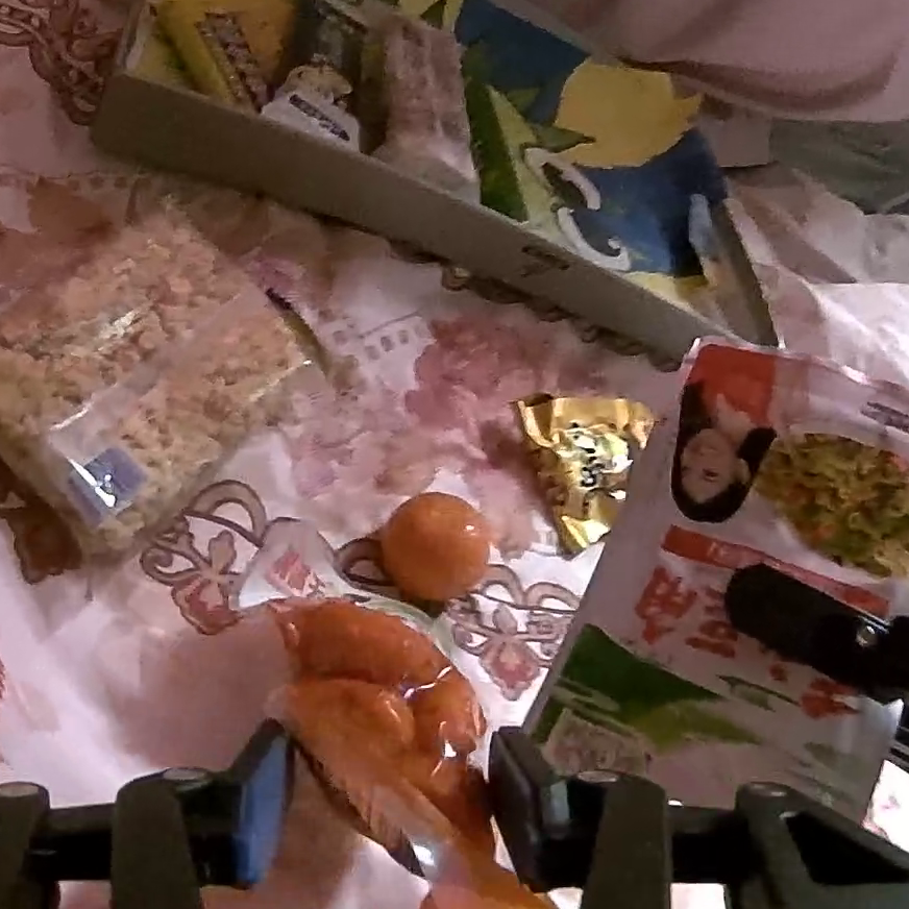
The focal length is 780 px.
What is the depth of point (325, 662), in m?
0.162
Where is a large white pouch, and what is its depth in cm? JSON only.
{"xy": [781, 553], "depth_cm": 18.4}
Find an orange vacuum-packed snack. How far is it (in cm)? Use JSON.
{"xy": [385, 698], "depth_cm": 15.1}
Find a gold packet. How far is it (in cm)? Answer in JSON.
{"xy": [583, 459], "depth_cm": 29.7}
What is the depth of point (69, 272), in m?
0.197
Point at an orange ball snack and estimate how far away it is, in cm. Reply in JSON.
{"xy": [437, 542], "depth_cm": 23.4}
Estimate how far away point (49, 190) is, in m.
0.221
